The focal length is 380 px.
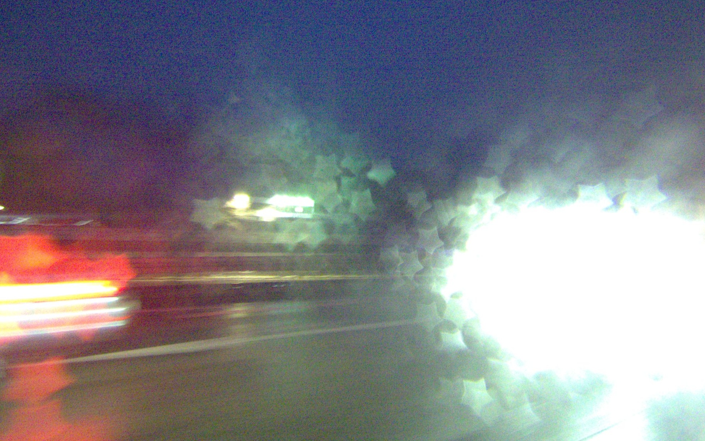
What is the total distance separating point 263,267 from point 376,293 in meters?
2.53

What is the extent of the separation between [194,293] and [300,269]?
2268mm

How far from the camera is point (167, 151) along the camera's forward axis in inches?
887

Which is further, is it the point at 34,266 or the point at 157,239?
the point at 157,239

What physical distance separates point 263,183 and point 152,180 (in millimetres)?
6720

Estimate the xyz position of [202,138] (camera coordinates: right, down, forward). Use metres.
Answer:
(-9.15, -4.79, 23.33)

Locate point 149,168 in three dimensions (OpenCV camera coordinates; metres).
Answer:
(-11.91, -2.90, 22.42)

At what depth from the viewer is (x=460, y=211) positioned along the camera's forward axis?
3248 cm

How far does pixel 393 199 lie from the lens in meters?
30.1

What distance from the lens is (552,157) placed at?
224 inches

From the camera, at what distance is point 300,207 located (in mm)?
26714

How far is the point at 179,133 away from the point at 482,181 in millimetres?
24751

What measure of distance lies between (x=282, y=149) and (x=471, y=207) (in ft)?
57.9

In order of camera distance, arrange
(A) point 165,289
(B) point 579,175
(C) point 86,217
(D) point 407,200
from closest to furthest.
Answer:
(B) point 579,175
(A) point 165,289
(D) point 407,200
(C) point 86,217

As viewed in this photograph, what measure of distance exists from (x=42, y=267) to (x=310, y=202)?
23841mm

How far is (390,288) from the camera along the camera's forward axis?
9.36m

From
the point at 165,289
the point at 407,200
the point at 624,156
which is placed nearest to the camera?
the point at 165,289

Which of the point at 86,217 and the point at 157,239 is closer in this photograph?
the point at 157,239

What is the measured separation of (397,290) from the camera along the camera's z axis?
905 cm

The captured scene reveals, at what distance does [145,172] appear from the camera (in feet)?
72.7

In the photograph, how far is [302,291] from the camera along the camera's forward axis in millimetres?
8541

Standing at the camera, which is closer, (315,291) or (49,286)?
(49,286)

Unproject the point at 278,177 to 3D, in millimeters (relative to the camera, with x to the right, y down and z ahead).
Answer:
(-4832, -2662, 24851)
